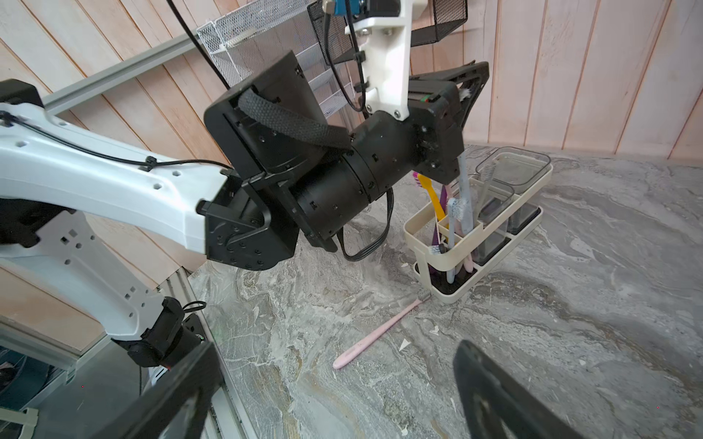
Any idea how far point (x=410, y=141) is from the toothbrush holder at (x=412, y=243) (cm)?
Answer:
The distance is about 19.4 centimeters.
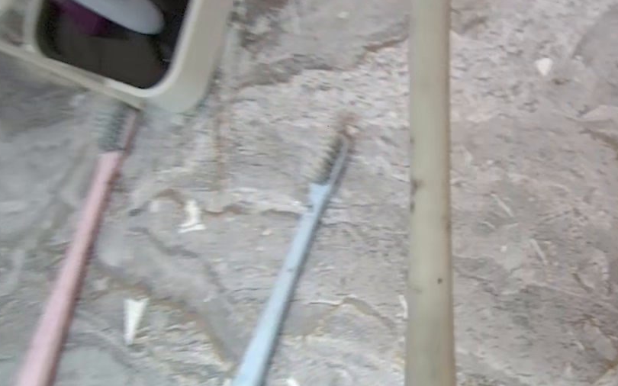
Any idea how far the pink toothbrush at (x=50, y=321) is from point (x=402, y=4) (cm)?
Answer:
The distance is about 20.4 centimeters.
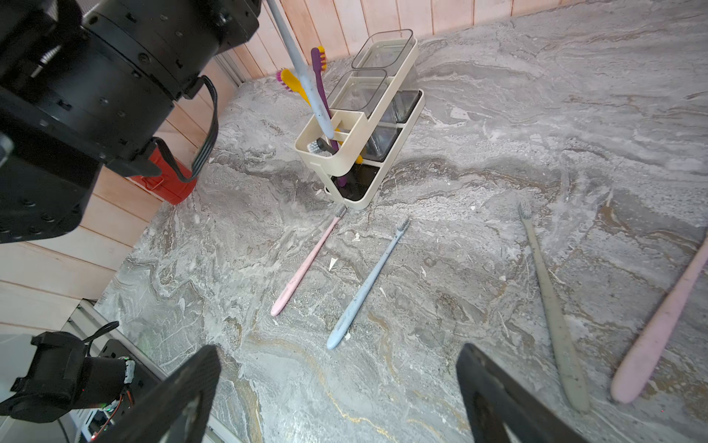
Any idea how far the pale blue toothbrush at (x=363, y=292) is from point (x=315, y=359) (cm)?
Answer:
The distance is about 9.8 centimeters.
